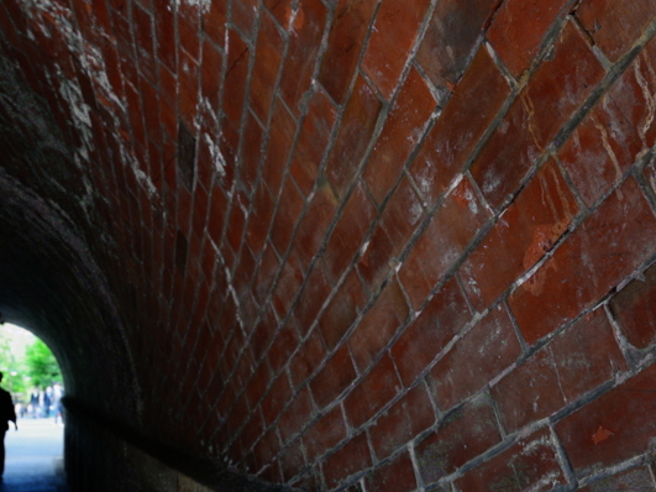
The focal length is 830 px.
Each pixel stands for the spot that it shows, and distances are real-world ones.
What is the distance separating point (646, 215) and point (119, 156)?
2971 mm

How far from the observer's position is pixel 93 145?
13.3 feet

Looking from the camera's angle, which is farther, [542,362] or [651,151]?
[542,362]

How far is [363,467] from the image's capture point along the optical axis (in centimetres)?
238

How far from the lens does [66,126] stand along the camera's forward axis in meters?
4.19

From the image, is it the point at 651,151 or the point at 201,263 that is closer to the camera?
the point at 651,151

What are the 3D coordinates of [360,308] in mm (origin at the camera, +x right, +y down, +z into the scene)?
(81, 162, 2164)

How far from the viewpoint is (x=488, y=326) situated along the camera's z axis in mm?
1658

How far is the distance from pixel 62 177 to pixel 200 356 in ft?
5.65

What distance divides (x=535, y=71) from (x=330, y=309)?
1121 millimetres

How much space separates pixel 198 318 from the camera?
3957 millimetres

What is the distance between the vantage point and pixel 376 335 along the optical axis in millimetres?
2107

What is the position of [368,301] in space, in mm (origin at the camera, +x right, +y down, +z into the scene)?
(101, 139, 2105)

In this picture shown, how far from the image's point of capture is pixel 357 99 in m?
1.87

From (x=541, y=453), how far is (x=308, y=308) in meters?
1.06

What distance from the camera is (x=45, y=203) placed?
617 cm

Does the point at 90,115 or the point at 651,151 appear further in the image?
the point at 90,115

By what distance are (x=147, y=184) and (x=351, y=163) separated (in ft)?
6.45

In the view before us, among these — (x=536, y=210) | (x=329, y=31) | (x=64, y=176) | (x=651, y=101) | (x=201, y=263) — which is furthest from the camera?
(x=64, y=176)

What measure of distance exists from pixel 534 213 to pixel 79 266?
6.29 metres

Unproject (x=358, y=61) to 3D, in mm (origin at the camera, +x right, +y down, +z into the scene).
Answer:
(64, -395, 1800)

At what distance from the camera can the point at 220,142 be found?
8.86 feet

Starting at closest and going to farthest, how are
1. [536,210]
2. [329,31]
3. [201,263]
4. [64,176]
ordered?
[536,210] < [329,31] < [201,263] < [64,176]
